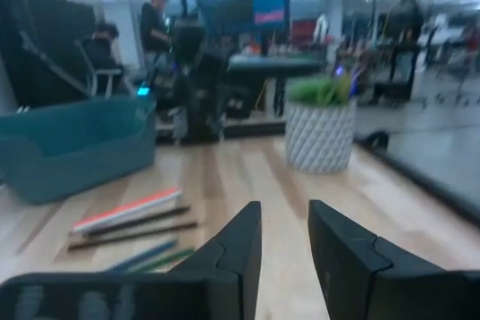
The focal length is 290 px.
If the end effector travels 1 metre straight along where it's pointed, does it stop short of the white patterned plant pot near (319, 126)? True or false?
False
Is the white patterned plant pot leftward or rightward of the gripper?
Right
